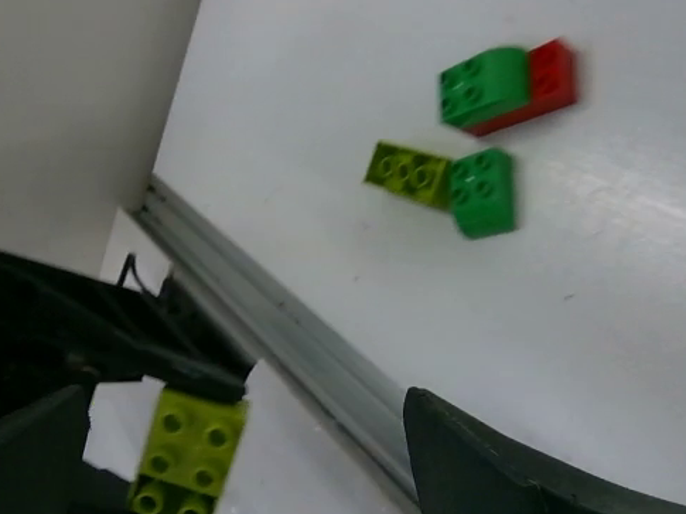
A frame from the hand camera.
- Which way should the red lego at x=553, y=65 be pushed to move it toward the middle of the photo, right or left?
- Left.
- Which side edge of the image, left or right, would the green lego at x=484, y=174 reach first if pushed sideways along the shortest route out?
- Right.
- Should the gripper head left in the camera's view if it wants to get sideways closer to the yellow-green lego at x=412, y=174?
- No.
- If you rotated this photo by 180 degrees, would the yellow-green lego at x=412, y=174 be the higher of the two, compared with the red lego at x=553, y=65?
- Yes.
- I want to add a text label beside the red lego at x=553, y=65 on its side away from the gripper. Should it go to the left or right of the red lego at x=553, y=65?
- Right.
